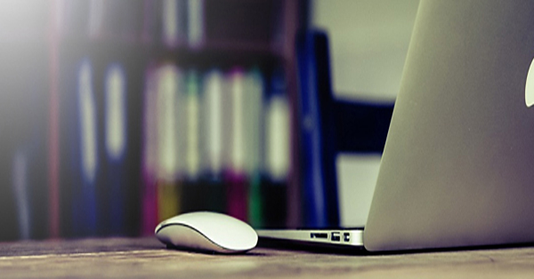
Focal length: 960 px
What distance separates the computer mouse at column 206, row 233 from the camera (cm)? 95.4 cm.
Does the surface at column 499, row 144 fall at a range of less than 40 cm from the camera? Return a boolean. False
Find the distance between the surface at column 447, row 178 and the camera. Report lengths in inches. 36.6 in.
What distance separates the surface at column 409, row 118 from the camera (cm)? 89.4 cm.
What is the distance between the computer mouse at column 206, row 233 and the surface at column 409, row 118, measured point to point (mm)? 230 mm.
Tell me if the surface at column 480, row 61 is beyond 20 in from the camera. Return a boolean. True
